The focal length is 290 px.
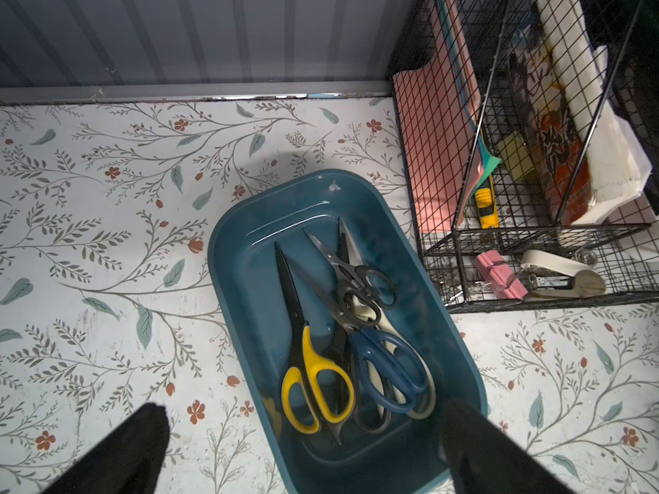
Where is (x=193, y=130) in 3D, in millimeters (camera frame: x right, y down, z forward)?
(-167, -134, 343)

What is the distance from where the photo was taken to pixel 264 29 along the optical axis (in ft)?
1.127

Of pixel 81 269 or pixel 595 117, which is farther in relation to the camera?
pixel 81 269

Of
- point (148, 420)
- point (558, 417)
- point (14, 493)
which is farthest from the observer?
point (558, 417)

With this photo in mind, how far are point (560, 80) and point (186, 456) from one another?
0.448m

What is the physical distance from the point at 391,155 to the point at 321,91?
0.134 metres

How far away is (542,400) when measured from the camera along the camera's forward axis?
30.4cm

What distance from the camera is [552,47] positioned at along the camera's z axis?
283 millimetres

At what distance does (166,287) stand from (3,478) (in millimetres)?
193

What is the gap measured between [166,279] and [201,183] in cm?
10.8

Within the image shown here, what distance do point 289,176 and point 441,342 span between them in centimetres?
22.5

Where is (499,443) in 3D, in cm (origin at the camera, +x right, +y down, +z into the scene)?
(4.2, 4.6, 7.7)

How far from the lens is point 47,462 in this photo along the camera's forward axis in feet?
0.739

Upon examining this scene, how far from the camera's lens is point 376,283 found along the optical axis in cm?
30.8

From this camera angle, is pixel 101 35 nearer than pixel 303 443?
No

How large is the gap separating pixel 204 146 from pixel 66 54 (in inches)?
8.09

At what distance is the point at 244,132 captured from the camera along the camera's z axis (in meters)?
0.351

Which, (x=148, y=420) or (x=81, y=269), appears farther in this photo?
(x=81, y=269)

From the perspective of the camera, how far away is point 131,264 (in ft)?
0.934

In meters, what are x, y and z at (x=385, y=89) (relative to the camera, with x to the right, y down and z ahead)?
(0.075, -0.204, 0.418)

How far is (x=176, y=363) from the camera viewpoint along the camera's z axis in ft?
0.867

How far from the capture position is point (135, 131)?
0.333 metres

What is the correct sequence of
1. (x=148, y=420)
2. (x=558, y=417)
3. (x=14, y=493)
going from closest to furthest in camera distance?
(x=148, y=420) < (x=14, y=493) < (x=558, y=417)
